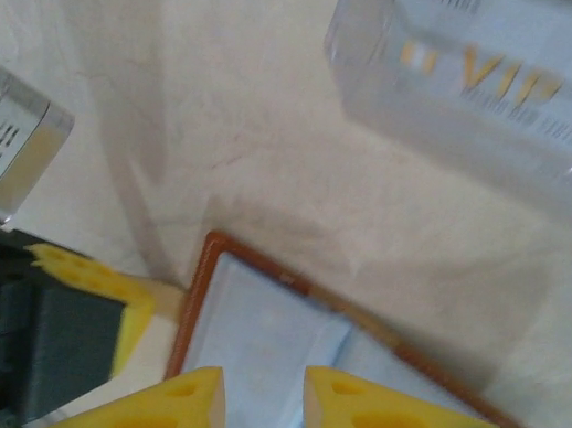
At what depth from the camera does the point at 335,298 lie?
0.190 metres

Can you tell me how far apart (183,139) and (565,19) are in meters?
0.161

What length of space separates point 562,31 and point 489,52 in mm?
18

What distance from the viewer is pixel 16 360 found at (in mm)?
153

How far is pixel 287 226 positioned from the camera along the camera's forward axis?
19.7 centimetres

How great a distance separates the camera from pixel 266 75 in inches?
7.56

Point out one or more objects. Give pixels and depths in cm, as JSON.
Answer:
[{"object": "blue-grey sleeves", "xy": [251, 339], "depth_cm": 19.9}, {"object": "credit cards", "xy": [483, 79], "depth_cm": 13.1}]

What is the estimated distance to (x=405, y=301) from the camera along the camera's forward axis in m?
0.178

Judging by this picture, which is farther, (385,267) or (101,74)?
(101,74)

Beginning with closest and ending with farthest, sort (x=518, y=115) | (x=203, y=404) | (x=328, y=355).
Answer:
(x=203, y=404), (x=518, y=115), (x=328, y=355)

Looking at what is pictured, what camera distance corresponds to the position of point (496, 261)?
0.161 meters

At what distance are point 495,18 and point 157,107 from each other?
16.1cm

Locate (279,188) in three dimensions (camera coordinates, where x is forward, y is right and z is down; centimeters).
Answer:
(19.6, -0.3, -1.2)

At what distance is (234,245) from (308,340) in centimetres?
5.6

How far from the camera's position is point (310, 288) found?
0.193 m

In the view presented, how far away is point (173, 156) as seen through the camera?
22.1 cm

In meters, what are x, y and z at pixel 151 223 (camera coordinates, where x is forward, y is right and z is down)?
(0.234, -0.074, 0.005)

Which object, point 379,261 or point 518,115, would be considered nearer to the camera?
point 518,115
